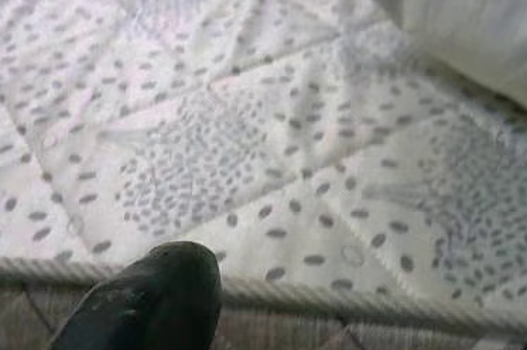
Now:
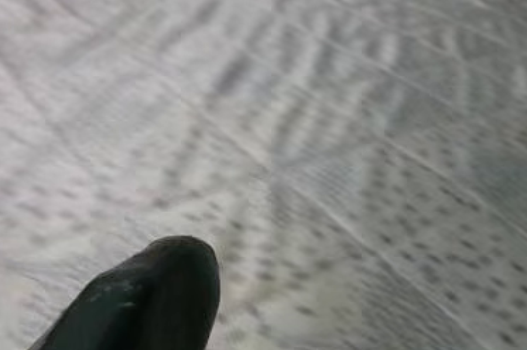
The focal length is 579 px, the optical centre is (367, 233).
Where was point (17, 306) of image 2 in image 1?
[118, 171]
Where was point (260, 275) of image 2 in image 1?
[341, 132]
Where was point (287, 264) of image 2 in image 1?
[367, 121]
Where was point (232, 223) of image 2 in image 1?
[309, 85]
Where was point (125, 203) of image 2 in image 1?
[201, 72]
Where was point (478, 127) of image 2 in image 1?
out of view
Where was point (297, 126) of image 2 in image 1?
out of view
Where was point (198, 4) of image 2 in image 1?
out of view
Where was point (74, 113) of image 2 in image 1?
out of view
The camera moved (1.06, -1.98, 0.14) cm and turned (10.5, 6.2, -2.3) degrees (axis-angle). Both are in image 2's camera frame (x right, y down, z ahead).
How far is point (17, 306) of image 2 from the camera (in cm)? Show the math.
Match in image 1: (118, 171)
Lens distortion: small
With the camera's turn undone = (118, 171) rotated by (-10.5, -6.2, 2.3) degrees = (42, 265)
Shift in y = 265 − 306 = -41 px
Pixels from centre = 265 − 233 = 32 px
Depth = (focal length × move down − pixels from centre × move ahead) ÷ shift = (579 × (-1.98) − 32 × 0.14) ÷ (-41) = (-1146.42 − 4.48) ÷ (-41) = -1150.9 ÷ (-41) = 28.1 cm
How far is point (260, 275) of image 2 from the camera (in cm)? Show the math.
Match in image 1: (341, 132)
Lens distortion: small
With the camera's turn undone = (341, 132) rotated by (-10.5, -6.2, 2.3) degrees = (280, 236)
Shift in y = 236 − 275 = -39 px
Pixels from centre = 236 − 233 = 3 px
Depth = (focal length × move down − pixels from centre × move ahead) ÷ shift = (579 × (-1.98) − 3 × 0.14) ÷ (-39) = (-1146.42 − 0.42) ÷ (-39) = -1146.84 ÷ (-39) = 29.4 cm
